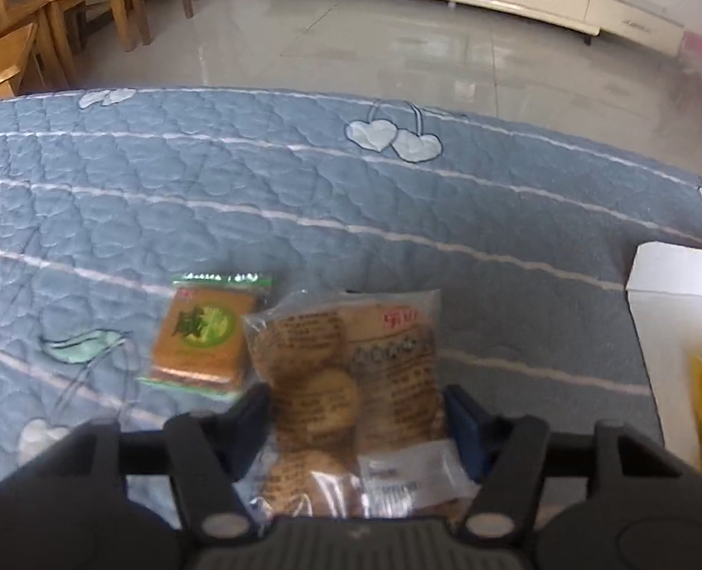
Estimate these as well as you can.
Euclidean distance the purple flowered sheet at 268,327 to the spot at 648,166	purple flowered sheet not found
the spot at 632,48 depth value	1.808 m
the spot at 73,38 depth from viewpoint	1.510 m
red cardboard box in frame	no
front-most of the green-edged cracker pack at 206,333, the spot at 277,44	the green-edged cracker pack at 206,333
